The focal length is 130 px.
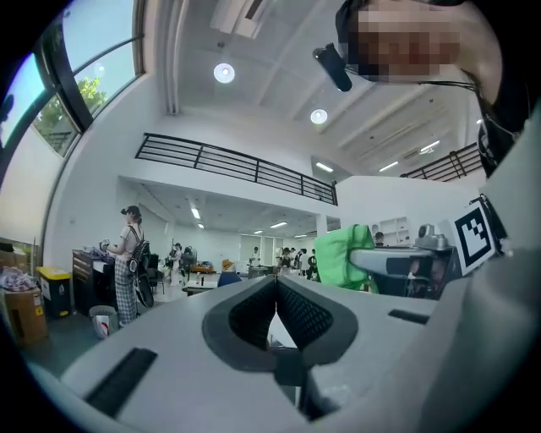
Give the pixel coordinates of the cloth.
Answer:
(340, 254)

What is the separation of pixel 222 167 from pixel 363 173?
6971 mm

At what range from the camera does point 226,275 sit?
187.6cm

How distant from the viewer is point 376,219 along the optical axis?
2718mm

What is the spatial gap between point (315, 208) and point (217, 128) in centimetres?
358.3

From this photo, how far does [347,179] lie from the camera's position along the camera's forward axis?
3.843 metres

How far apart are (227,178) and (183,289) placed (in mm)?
3560

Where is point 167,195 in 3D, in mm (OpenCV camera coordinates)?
(-3004, -548, 3072)

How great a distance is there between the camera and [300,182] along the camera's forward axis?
376.4 centimetres

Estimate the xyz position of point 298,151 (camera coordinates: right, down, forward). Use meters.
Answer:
(0.939, -2.185, 4.110)

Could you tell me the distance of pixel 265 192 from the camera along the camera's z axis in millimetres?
2938

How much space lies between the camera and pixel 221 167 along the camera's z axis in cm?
269.7

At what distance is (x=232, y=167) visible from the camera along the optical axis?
289.6cm

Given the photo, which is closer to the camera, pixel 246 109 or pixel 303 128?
pixel 246 109

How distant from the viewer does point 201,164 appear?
2566 millimetres

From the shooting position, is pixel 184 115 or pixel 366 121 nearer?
pixel 184 115

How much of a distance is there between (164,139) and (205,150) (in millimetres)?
1089

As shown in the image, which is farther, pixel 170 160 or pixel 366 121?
pixel 366 121
